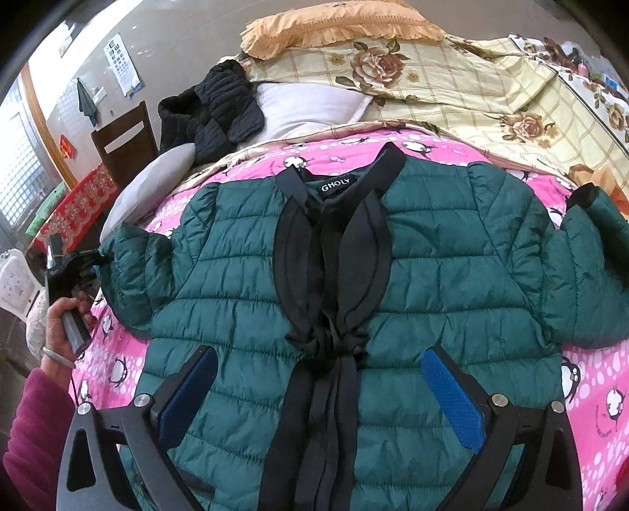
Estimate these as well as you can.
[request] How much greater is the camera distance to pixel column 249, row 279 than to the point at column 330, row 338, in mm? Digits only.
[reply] 46
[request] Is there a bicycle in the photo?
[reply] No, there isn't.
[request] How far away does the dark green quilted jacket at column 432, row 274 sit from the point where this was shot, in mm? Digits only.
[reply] 211
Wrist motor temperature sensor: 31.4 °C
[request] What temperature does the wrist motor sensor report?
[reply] The wrist motor sensor reports 31.4 °C.
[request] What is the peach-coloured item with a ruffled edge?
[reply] It is a pillow.
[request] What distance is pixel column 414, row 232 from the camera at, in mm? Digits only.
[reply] 226
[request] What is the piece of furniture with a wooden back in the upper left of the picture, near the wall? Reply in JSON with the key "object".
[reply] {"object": "chair"}
